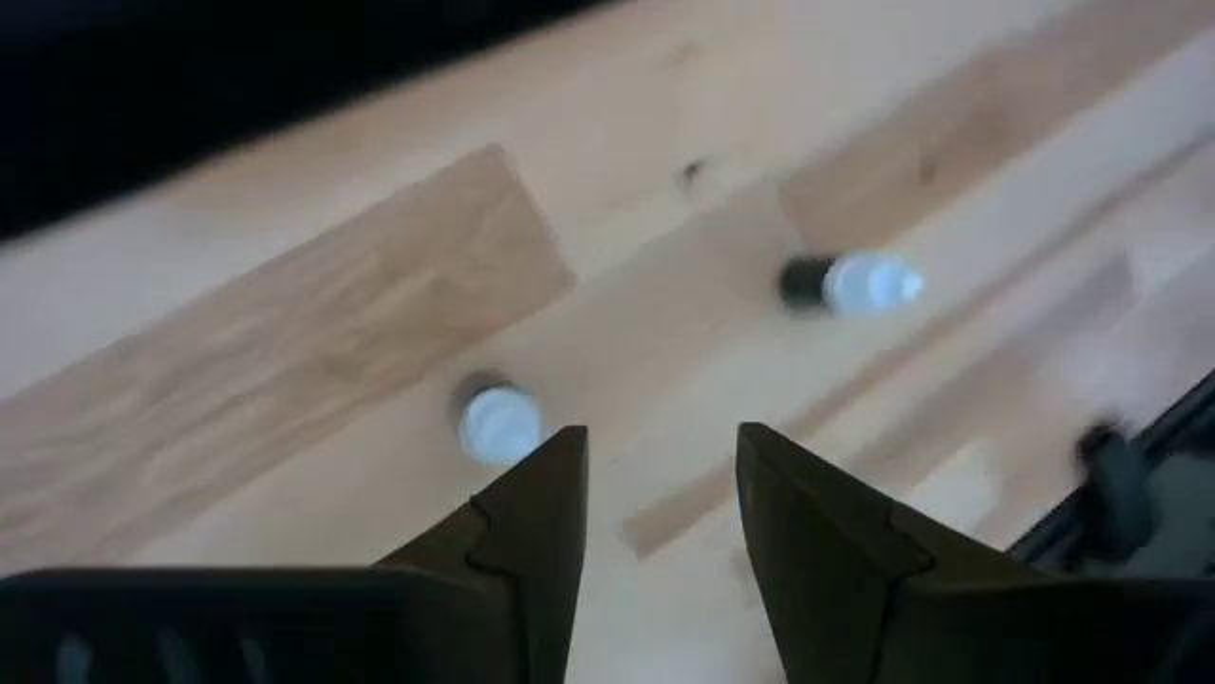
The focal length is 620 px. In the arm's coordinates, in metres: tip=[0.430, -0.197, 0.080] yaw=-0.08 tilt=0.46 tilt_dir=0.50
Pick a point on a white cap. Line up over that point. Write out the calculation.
White cap: at (500, 418)
Spot straight below the gripper: (543, 389)
Offset right in the image ≈ -0.021 m
Offset up in the image ≈ -0.001 m
Image right, in the arm's axes = (cos(yaw), sin(yaw)) = (cos(-0.08), sin(-0.08)) = (0.997, -0.080)
Image up, in the arm's axes = (-sin(yaw), cos(yaw)) = (0.080, 0.997)
Move = offset right · image right + offset up · image up = -0.021 · (0.997, -0.080) + (-0.001) · (0.080, 0.997) = (-0.021, 0.001) m
New position = tip + move = (0.430, -0.197) + (-0.021, 0.001) = (0.409, -0.196) m
Distance to move = √((-0.021)² + 0.001²) = 0.021 m
Lined up to begin with (within 0.02 m)? 0.021 ≥ 0.02, so no
